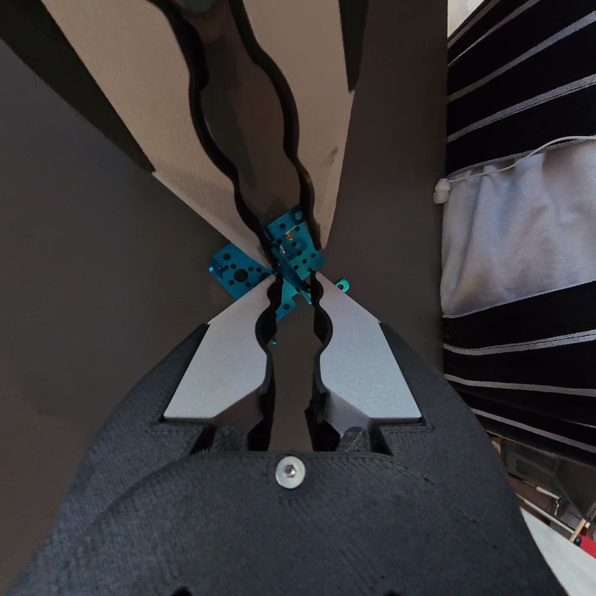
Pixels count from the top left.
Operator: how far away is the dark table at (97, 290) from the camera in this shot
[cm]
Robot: around 12.4cm
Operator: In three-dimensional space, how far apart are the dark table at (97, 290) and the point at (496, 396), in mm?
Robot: around 299mm
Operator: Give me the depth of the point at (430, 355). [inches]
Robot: around 10.0in
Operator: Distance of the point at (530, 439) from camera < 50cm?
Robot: yes
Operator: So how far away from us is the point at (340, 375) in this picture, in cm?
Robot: around 7.5cm
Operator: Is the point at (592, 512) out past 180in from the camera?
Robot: no
